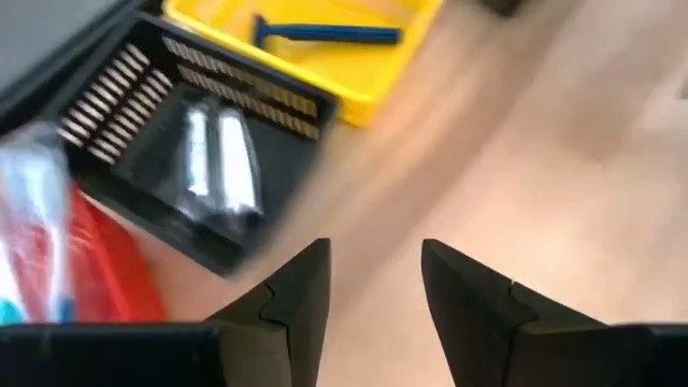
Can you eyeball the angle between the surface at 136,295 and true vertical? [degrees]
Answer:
12
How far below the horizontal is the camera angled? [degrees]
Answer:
71
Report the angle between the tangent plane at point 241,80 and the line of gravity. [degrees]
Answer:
11
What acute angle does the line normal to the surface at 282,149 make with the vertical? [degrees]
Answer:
2
